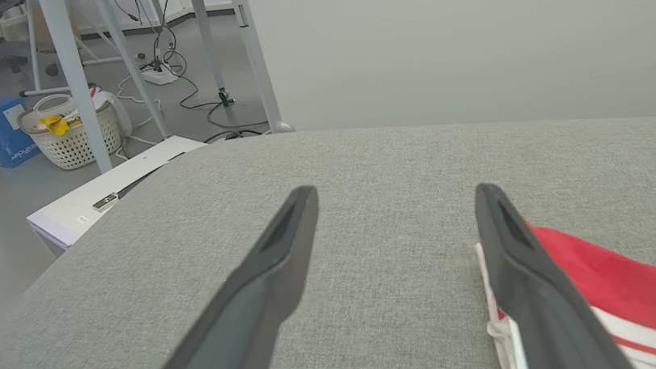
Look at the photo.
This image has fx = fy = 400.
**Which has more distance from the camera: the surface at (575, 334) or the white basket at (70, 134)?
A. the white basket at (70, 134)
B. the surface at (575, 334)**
A

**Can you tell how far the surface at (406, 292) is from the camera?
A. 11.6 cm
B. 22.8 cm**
B

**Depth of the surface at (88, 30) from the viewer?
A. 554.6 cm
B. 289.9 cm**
B

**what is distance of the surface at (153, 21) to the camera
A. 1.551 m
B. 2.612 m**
B

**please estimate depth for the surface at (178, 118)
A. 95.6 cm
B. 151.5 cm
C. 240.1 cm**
B

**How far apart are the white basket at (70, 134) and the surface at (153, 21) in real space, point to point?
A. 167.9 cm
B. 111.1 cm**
A

